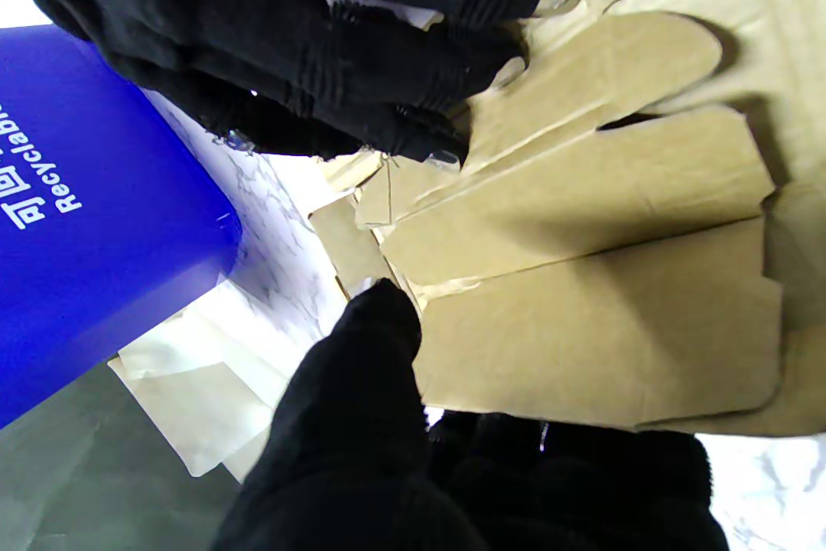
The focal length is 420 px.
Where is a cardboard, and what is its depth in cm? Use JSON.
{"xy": [660, 178], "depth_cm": 10.8}
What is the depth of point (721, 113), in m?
0.093
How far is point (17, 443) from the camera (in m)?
0.624
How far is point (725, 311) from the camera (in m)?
0.095
